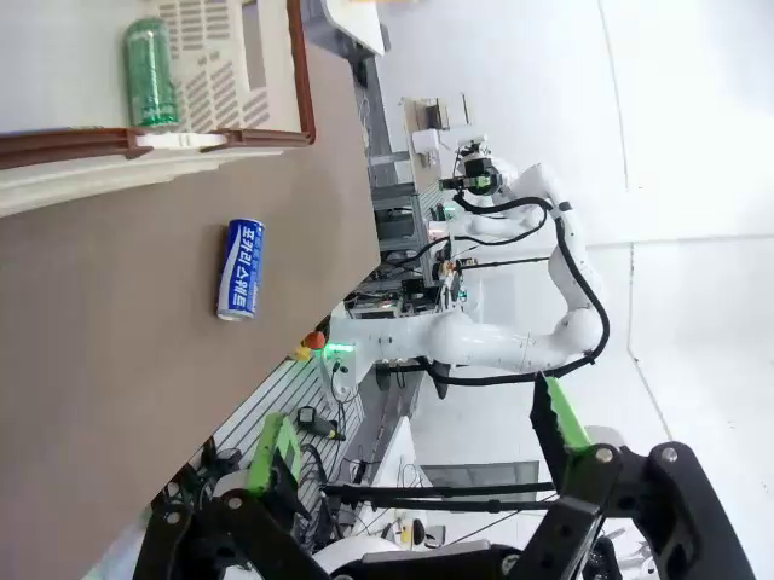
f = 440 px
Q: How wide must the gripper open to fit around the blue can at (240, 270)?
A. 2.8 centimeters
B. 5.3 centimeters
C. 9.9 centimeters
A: B
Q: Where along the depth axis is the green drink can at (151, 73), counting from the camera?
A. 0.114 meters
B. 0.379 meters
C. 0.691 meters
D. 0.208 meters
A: B
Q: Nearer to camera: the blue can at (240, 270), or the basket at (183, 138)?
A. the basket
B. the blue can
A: A
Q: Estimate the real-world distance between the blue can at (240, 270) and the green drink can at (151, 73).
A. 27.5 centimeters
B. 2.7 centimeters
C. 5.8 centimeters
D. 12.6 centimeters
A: A
